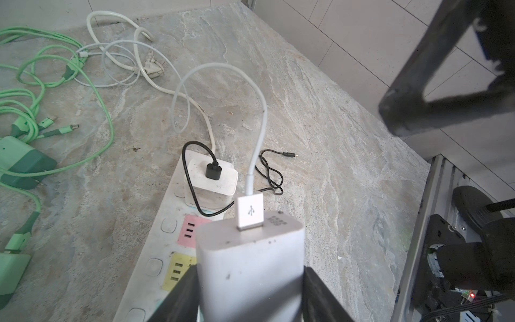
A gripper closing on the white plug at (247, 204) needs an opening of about 13 millimeters.
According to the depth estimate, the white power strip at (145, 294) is 177 millimeters from the camera.
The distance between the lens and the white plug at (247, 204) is 80 millimeters.
